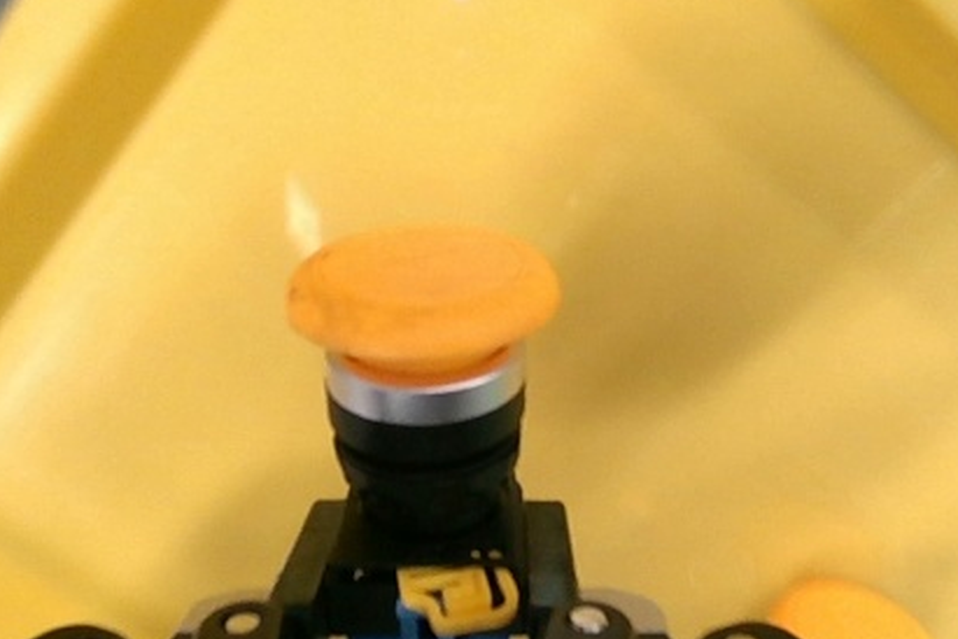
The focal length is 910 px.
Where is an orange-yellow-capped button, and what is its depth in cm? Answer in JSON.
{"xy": [420, 302], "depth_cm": 12.1}
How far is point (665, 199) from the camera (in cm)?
19.6
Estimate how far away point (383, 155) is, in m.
0.192
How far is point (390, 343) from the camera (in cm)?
11.6
